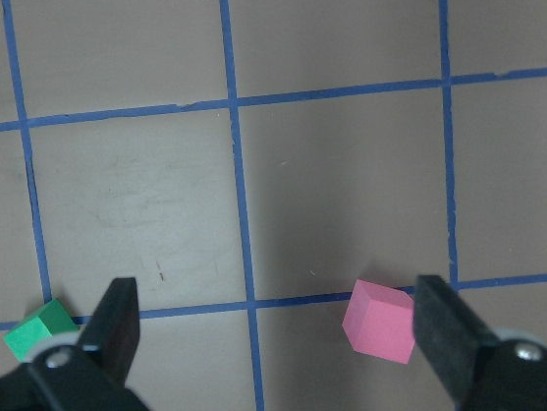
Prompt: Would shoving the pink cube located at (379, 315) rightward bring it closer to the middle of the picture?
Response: no

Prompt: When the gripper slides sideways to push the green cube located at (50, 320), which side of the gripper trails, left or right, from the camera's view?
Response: right

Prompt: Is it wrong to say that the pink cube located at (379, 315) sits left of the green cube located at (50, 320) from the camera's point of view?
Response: yes

